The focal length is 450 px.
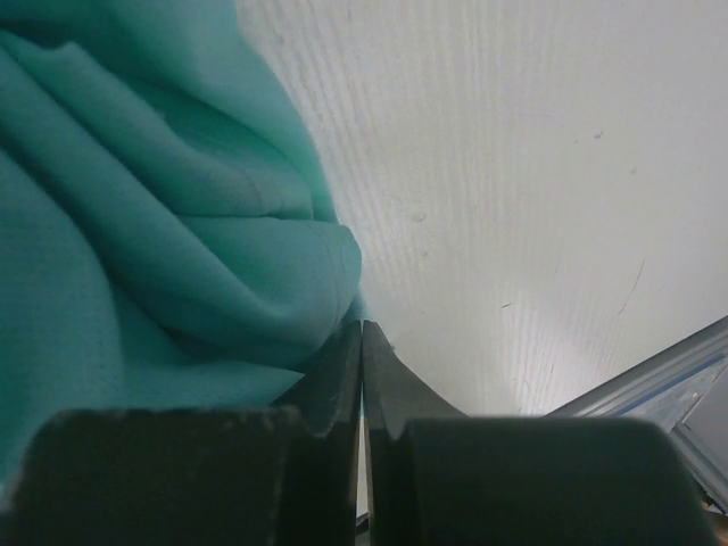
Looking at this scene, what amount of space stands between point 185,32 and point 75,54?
0.054ft

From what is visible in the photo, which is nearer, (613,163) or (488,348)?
(613,163)

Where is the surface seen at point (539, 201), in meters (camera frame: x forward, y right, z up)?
(0.166, 0.065, 0.029)

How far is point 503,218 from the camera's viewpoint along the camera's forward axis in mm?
164

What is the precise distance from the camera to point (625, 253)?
220mm

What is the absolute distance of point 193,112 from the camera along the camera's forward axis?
8.1 centimetres

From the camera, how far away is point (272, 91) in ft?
0.301

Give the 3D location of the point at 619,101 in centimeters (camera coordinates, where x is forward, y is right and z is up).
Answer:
(14.7, 8.5, 5.9)

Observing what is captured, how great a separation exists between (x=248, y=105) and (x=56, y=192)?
3.7 cm

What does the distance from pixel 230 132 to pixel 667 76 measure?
0.147m

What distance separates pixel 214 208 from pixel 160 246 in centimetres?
1.3

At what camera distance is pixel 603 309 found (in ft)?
0.836

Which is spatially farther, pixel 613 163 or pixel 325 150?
pixel 613 163

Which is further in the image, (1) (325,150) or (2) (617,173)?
(2) (617,173)

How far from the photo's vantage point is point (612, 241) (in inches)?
8.17

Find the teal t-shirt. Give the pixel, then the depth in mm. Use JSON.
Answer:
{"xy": [148, 229], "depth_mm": 79}

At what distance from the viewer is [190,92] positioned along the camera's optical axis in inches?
3.05

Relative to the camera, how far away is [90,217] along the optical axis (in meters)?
0.075
